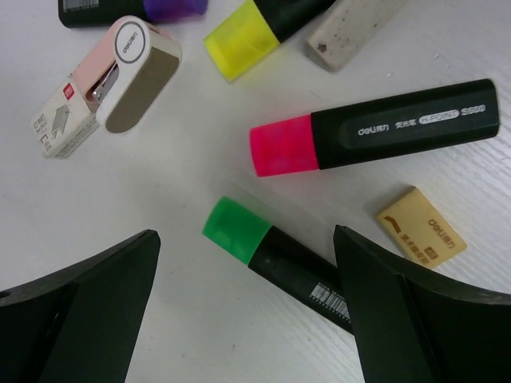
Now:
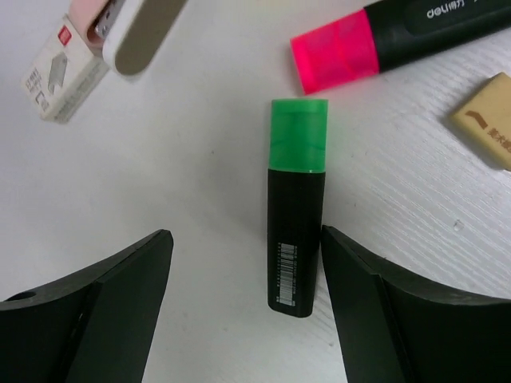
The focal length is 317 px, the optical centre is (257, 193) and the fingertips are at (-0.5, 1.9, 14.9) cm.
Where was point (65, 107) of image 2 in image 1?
[65, 148]
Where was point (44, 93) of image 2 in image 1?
[48, 136]
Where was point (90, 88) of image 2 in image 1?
[87, 134]
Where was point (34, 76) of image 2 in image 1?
[41, 120]
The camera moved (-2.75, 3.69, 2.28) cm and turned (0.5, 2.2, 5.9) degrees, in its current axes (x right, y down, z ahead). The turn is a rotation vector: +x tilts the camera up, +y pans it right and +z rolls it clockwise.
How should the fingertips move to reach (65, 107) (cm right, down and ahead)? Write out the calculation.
Match in image 1: (65, 148)
Lens distortion: small
Corrected for the turn = (65, 148) rotated by (-0.5, -2.2, -5.9) degrees = (45, 171)
Disparity in y = 171 - 107 = 64 px
Pixels from centre = 171 - 193 = -22 px
Depth = (focal length × move down - pixels from centre × move ahead) / disparity = (317 × 3.69 - (-22) × 2.28) / 64 = (1169.73 - (-50.16)) / 64 = 1219.89 / 64 = 19.1 cm
Right of the camera ≈ -11.7 cm
Down from the camera ≈ -5.3 cm
From the fingertips = (right, down, depth) - fingertips = (-11.7, -5.3, 19.1) - (-0.5, 1.9, 14.9) = (-11.2, -7.2, 4.2) cm
If I closed now, would that point be between the fingertips? no
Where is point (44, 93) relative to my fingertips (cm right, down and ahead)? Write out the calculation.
Match in image 1: (48, 136)
Lens distortion: small
Corrected for the turn = (48, 136) rotated by (-0.5, -2.2, -5.9) degrees = (26, 160)
Disparity in y = 160 - 93 = 67 px
Pixels from centre = 160 - 193 = -33 px
Depth = (focal length × move down - pixels from centre × move ahead) / disparity = (317 × 3.69 - (-33) × 2.28) / 67 = (1169.73 - (-75.24)) / 67 = 1244.97 / 67 = 18.6 cm
Right of the camera ≈ -12.7 cm
Down from the camera ≈ -6.0 cm
From the fingertips = (right, down, depth) - fingertips = (-12.7, -6.0, 18.6) - (-0.5, 1.9, 14.9) = (-12.2, -7.9, 3.7) cm
If I closed now, would that point be between the fingertips? no
